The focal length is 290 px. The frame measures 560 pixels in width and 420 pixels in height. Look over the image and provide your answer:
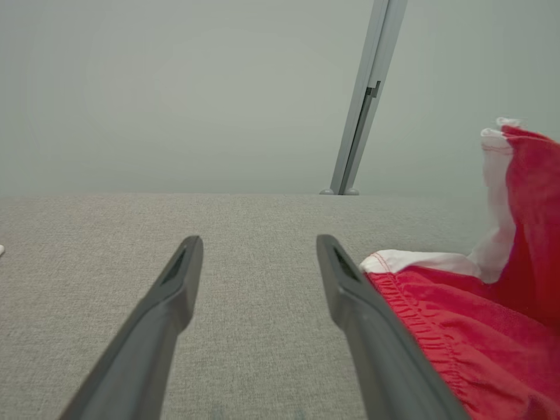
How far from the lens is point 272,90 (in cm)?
61.1

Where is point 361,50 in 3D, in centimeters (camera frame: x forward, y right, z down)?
(60.4, 16.6, -32.7)

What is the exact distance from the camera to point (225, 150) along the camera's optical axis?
0.66m

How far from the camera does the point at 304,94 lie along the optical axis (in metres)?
0.63

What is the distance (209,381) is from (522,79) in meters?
0.91

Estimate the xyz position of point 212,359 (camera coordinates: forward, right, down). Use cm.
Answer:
(18.5, -4.5, 10.0)

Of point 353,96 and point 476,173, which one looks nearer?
point 353,96

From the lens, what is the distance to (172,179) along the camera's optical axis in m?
0.67

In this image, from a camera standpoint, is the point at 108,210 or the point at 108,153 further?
the point at 108,153

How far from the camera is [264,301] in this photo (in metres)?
0.23

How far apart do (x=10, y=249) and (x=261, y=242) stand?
0.24m

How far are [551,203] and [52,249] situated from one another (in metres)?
0.41

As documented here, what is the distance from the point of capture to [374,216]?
15.17 inches

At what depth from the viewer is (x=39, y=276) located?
0.754 feet

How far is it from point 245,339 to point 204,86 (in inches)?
20.88

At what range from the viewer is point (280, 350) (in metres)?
0.20

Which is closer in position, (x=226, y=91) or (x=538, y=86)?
(x=226, y=91)
